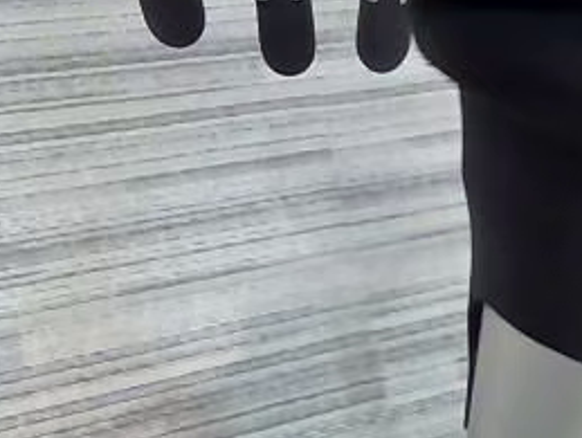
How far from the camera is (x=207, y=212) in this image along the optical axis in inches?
23.29

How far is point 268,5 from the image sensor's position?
0.185 meters

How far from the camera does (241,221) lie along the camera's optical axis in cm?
59.4

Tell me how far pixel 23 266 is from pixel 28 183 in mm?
64

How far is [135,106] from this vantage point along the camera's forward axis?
593 mm

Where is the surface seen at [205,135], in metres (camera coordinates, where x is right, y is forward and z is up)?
(-0.070, 0.597, 0.072)

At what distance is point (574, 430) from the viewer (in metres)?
0.077

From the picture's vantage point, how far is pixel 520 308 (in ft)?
0.245

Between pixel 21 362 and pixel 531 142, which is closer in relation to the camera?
pixel 531 142

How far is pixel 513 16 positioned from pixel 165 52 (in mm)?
571

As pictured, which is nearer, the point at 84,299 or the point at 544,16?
the point at 544,16

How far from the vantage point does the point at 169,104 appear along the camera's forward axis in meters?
0.597

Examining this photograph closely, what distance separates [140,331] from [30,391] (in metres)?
0.085

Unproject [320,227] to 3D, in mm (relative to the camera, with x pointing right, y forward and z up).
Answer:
(27, 600, -7)

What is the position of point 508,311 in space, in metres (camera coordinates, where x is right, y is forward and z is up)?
(0.025, 0.076, -0.011)

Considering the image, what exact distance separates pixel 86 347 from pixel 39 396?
0.046 metres

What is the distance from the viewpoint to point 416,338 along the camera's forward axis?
0.600 metres

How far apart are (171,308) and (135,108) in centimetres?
16.7

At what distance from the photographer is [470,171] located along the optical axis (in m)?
0.074

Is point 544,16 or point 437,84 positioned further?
point 437,84
